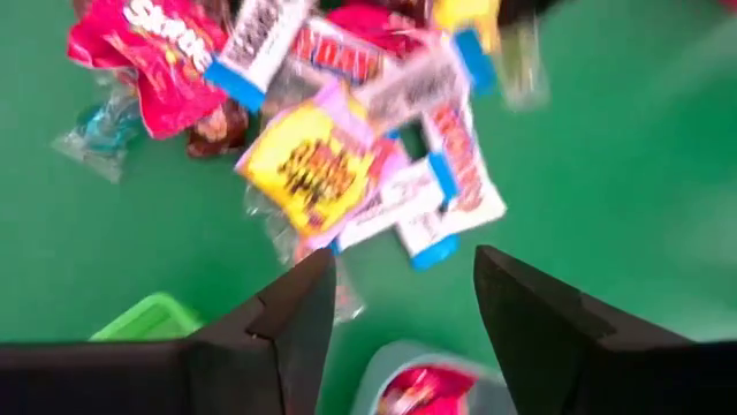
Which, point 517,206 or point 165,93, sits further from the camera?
point 517,206

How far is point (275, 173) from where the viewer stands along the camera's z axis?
20.7 cm

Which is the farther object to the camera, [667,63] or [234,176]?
[667,63]

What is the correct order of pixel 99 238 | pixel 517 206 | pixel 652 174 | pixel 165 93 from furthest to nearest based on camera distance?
pixel 652 174
pixel 517 206
pixel 99 238
pixel 165 93

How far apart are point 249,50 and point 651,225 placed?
1.040ft

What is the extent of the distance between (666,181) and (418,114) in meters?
0.217

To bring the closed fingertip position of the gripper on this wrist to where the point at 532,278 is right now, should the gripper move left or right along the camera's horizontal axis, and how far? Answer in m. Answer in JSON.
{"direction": "right", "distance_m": 0.026}

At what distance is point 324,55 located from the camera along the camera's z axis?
222 mm

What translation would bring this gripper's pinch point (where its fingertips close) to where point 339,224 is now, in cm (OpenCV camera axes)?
(-2.8, -0.8, 11.4)

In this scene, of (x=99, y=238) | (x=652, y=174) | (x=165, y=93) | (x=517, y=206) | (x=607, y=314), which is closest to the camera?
(x=607, y=314)

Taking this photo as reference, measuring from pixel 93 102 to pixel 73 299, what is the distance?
112 mm

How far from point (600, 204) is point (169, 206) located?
0.985 ft

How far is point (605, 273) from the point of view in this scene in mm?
282

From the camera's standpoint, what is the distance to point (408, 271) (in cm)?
25.0

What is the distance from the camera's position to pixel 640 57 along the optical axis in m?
0.296

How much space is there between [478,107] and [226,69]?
0.547 ft

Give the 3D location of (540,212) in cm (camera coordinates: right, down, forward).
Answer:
(12.5, 0.5, 27.2)

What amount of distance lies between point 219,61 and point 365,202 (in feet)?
0.368

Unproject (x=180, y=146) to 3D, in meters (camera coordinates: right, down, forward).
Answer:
(-0.112, -0.035, 0.223)

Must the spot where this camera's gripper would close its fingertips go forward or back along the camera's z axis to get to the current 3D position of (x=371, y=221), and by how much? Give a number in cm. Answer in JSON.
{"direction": "forward", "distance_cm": 12.1}

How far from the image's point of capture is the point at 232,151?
8.87 inches

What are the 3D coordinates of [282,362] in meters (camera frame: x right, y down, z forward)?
(-0.014, 0.025, 0.061)

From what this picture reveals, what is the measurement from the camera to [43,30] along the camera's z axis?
21.0 centimetres

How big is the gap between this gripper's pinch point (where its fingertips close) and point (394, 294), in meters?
0.144

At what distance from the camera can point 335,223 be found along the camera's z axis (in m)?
0.222

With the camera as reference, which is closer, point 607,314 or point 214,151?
point 607,314

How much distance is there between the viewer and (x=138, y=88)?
188 millimetres
